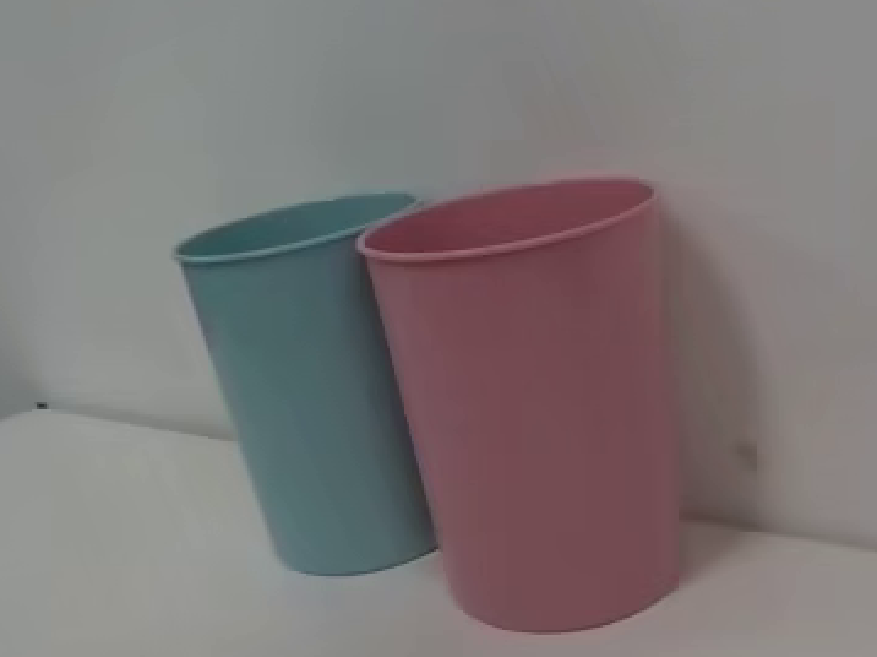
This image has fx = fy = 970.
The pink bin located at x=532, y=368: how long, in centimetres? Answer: Roughly 26.4cm
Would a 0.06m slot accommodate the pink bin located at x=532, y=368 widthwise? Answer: No
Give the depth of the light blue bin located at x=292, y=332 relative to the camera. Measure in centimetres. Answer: Roughly 57.6cm
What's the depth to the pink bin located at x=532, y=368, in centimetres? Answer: Roughly 47.6cm
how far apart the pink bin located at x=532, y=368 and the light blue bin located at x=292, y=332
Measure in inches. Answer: Roughly 6.8in
